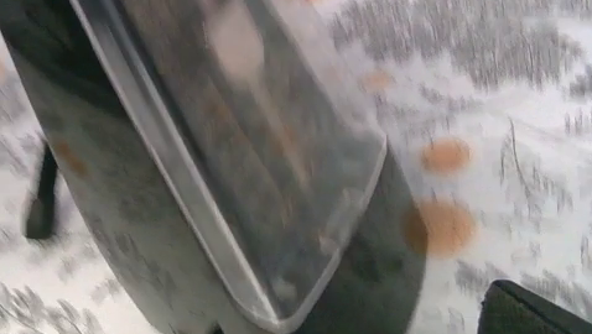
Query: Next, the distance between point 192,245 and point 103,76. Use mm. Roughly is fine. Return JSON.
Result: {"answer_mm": 55}
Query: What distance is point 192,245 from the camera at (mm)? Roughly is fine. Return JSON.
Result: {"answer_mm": 148}
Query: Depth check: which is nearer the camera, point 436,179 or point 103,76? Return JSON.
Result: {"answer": "point 103,76"}
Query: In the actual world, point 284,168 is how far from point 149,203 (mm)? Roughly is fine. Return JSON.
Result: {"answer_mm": 39}
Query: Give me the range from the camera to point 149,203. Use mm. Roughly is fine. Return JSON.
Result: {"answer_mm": 147}
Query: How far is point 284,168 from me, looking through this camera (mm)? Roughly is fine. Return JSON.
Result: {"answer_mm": 152}
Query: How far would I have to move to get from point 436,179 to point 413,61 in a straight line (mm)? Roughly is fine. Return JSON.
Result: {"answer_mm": 86}
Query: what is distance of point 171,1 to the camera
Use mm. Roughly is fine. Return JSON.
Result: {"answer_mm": 120}
